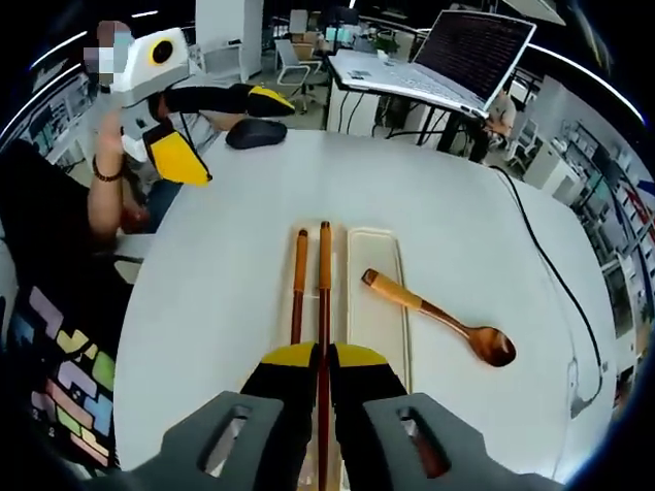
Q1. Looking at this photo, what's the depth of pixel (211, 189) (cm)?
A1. Approx. 23.5 centimeters.

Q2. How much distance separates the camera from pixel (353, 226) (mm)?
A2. Approx. 221 millimeters.

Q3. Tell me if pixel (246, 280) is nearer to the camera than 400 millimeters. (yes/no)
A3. Yes.

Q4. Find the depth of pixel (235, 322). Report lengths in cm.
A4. Approx. 15.2 centimeters.

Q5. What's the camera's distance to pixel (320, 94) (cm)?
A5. Approx. 221.0 centimeters.

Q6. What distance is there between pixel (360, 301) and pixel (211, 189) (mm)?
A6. Approx. 214 millimeters.

